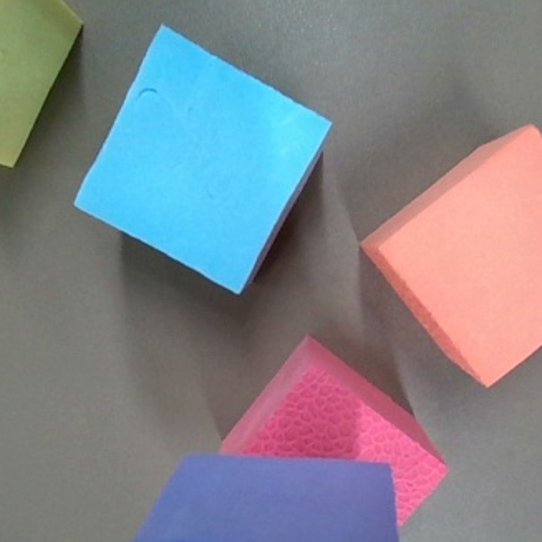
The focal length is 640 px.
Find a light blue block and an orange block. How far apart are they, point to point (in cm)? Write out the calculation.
Light blue block: at (209, 153), depth ≈ 19.8 cm
Orange block: at (499, 252), depth ≈ 20.5 cm
Difference in the image plane ≈ 9.6 cm
Depth difference = 20.5 - 19.8 = 0.7 cm
Distance = √(difference in the image plane² + depth difference²) = √(9.6² + 0.7²) = 9.6 cm
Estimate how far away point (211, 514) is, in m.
0.147
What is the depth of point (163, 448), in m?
0.276
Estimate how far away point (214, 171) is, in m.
0.199
